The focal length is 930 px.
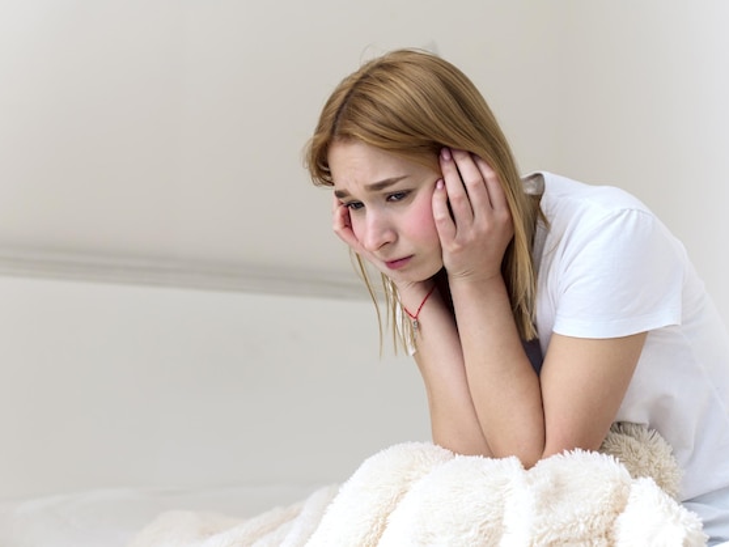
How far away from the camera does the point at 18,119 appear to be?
6.03 ft

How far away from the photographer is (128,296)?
1871 millimetres

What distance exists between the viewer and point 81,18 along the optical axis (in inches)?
74.5

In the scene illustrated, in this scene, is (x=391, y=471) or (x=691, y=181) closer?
(x=391, y=471)

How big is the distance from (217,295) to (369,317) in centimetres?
36

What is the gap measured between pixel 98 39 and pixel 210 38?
24cm

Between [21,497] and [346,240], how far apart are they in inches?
36.0

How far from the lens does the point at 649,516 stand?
769mm

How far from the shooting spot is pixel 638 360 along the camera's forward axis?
1.03 meters

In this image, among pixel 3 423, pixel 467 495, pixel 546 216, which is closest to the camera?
pixel 467 495

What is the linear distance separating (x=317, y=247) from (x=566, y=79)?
846 millimetres

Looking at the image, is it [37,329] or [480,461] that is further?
[37,329]

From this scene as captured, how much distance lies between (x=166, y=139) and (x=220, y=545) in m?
0.97

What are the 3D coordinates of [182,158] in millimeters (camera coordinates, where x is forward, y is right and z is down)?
(2007, -389, -245)

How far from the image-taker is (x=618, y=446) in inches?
40.5

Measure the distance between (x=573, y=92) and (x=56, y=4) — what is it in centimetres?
129

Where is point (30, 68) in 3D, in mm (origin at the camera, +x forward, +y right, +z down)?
(1842, -654, -401)

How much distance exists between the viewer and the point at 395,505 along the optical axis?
0.91 meters

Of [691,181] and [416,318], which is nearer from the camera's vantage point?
[416,318]

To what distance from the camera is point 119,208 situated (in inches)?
76.4

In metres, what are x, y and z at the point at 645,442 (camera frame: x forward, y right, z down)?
(1.03, 0.31, 0.19)

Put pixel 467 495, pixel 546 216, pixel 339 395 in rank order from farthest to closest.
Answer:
pixel 339 395 → pixel 546 216 → pixel 467 495

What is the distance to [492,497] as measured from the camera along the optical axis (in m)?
0.84
